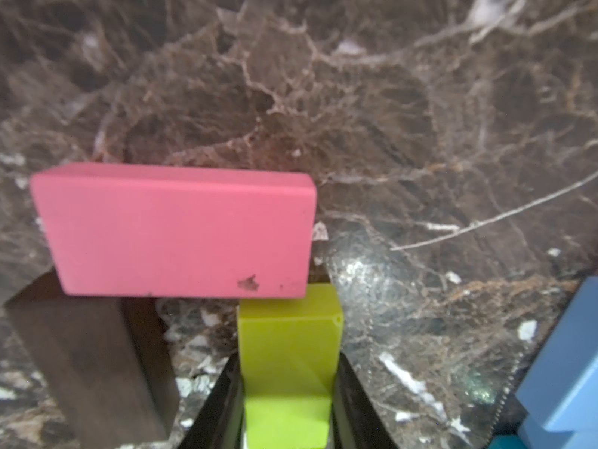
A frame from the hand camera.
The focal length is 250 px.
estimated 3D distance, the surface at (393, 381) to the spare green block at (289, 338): 6.0 cm
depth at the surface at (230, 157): 6.2 cm
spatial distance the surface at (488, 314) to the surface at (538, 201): 4.0 cm
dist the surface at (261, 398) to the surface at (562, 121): 11.1 cm
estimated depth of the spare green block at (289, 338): 7.1 cm
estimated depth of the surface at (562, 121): 6.7 cm
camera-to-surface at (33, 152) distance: 5.7 cm
